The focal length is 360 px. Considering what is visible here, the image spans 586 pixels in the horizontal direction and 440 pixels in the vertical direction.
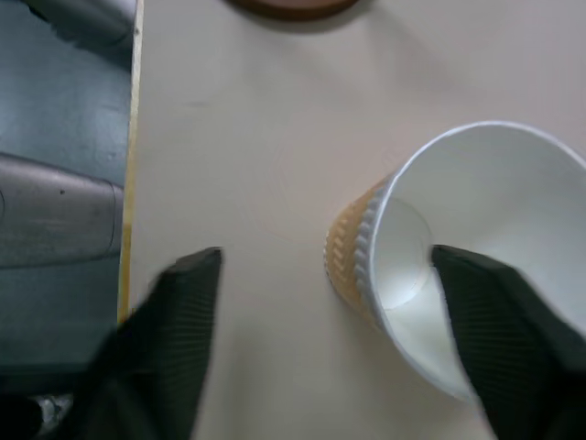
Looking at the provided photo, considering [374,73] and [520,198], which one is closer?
[520,198]

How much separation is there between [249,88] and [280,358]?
13.1cm

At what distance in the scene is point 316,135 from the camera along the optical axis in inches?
7.13

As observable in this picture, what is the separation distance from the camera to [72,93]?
2.953ft

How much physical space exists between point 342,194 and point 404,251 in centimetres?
4.3

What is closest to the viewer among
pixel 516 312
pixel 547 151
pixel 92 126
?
pixel 516 312

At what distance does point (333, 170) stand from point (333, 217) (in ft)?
0.078

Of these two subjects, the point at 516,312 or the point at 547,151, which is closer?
the point at 516,312

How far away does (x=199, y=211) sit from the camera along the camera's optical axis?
0.554ft

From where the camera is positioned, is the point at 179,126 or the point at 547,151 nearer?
the point at 547,151

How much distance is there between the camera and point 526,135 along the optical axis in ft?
0.348

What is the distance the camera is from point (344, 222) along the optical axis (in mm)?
149

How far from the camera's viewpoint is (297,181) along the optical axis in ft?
0.583

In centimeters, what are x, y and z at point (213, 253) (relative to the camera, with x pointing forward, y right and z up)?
(10.3, -2.2, -0.9)

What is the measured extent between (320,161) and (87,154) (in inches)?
35.07

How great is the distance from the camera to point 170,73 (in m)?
0.171

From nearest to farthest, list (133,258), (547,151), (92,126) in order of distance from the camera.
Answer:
(547,151), (133,258), (92,126)

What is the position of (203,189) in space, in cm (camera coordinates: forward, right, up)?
(17.0, -4.0, 1.4)

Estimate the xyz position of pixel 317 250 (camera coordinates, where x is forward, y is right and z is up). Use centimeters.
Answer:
(17.8, 1.4, -1.5)

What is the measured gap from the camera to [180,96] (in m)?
0.171

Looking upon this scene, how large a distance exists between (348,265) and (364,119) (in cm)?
8.8

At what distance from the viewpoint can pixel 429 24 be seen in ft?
0.649

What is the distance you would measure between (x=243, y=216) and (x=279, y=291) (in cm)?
3.9
